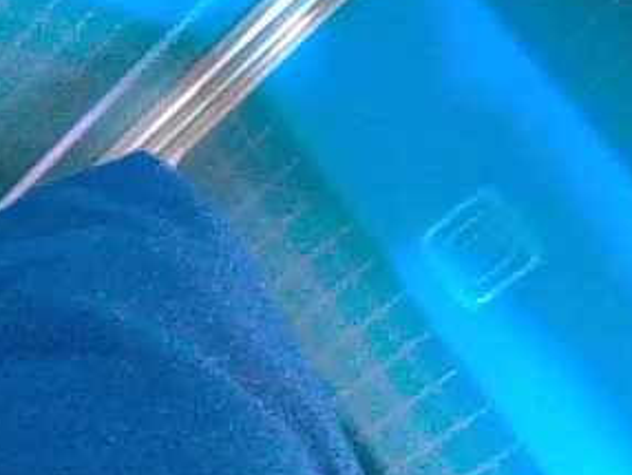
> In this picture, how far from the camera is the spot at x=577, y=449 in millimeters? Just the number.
666
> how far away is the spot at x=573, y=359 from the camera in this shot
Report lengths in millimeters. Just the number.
667
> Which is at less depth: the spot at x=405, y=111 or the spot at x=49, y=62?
spot at x=49, y=62
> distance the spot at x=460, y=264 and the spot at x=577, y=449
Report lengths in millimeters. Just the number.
167
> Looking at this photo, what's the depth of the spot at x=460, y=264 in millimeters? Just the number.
698
